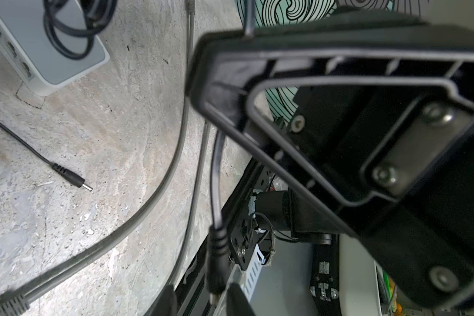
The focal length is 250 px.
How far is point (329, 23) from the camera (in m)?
0.07
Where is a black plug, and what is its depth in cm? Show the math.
Position in the image: (76, 180)
Endpoints: (52, 164), (91, 190)
Apparent size = √((91 − 52)² + (190 − 164)²) = 47 px
Actual size ≈ 3.7 cm
Depth = focal length × actual size / apparent size = 250 × 3.7 / 47 = 19.7 cm
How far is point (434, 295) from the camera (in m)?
0.07
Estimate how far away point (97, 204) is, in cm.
22.6
